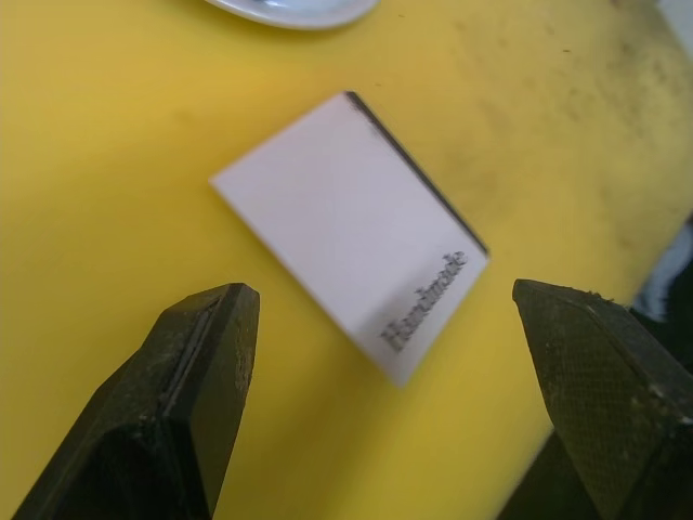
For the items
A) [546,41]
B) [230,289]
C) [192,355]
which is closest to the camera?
[192,355]

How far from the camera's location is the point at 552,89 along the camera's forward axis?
0.250m

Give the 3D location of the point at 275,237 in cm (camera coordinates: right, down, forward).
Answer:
(-2.2, -0.7, 12.8)

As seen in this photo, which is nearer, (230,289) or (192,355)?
(192,355)

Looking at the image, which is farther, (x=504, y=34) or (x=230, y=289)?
(x=504, y=34)

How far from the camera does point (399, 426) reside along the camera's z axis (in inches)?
5.43

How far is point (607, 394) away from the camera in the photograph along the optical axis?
0.068 metres

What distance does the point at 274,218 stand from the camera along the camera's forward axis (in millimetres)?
129

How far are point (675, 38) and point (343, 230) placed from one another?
0.415 metres

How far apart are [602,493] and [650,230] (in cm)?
24.4

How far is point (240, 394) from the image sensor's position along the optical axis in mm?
84

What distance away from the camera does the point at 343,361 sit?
13.4 cm

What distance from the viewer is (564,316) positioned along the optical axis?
81mm

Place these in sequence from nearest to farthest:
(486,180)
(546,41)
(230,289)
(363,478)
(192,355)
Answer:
(192,355) < (230,289) < (363,478) < (486,180) < (546,41)

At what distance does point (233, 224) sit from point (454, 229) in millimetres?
85

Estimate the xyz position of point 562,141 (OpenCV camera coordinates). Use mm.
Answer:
(121, -68, 239)

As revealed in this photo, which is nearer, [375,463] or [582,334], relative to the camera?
[582,334]

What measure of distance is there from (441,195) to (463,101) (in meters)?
0.066

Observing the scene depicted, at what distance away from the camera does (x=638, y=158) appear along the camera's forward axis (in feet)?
0.905

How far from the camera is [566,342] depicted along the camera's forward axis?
80 mm

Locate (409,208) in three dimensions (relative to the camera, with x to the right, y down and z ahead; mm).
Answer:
(23, -20, 158)

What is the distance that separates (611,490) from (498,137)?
0.584 ft

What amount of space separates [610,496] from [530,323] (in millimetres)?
37
